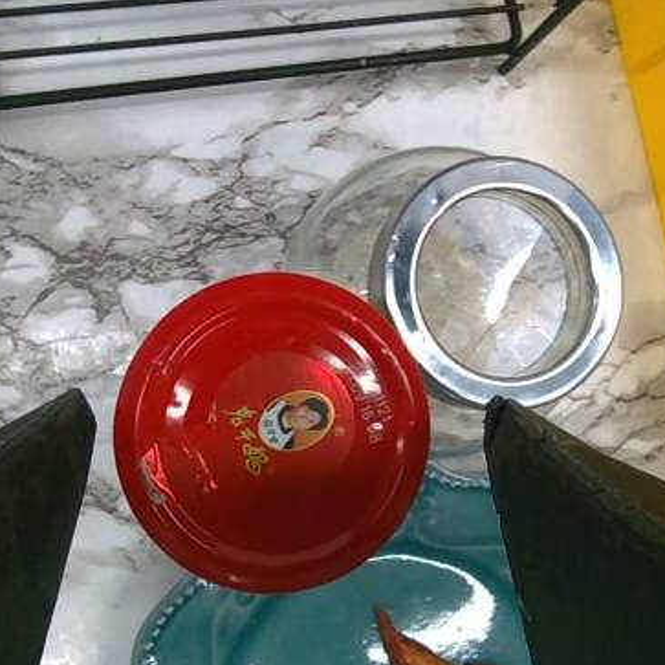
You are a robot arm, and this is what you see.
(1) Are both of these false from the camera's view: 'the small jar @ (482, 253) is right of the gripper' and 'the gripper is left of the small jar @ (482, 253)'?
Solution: no
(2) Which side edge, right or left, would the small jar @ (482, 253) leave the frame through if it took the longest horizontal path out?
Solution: left
